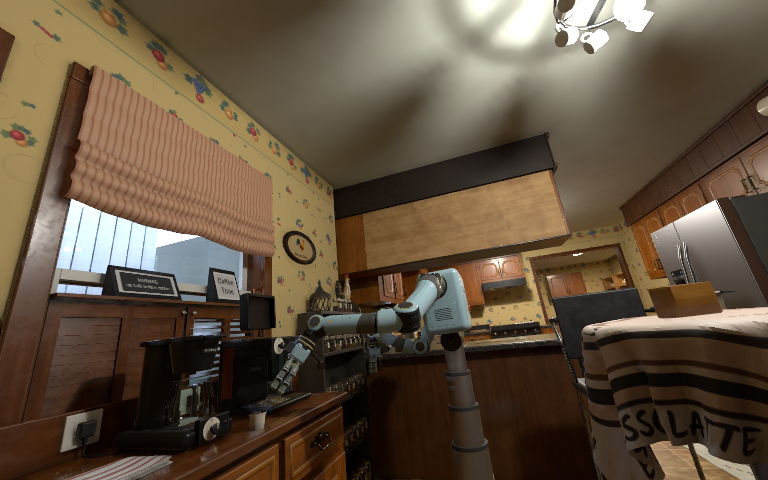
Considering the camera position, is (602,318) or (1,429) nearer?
(1,429)

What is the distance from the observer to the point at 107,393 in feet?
3.149

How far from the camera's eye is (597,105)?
7.107ft

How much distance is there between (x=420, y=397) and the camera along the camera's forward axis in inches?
93.66

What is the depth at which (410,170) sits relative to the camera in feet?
9.012

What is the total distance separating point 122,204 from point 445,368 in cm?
225.3

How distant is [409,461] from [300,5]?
2965 mm

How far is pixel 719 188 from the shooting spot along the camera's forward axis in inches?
105.98

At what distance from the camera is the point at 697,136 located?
2.735 meters

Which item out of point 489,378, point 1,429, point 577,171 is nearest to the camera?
point 1,429

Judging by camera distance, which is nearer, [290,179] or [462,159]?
[290,179]

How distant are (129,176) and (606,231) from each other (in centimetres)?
659.7

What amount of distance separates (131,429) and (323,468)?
2.086 feet

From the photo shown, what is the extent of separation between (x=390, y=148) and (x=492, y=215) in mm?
995

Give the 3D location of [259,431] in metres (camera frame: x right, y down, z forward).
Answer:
(-0.363, 0.558, 0.865)

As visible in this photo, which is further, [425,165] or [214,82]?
[425,165]

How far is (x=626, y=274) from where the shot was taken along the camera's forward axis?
515.0 cm

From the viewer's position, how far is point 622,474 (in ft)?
2.403

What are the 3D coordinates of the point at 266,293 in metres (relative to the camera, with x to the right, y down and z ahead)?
(-0.675, 0.307, 1.707)

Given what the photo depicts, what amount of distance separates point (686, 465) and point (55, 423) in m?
3.356

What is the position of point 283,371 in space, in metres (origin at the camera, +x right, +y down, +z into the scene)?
(-0.313, 0.409, 0.924)

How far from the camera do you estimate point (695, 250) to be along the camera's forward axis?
91.56 inches

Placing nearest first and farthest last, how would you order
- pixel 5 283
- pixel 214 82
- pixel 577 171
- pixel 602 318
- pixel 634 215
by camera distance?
1. pixel 5 283
2. pixel 602 318
3. pixel 214 82
4. pixel 577 171
5. pixel 634 215
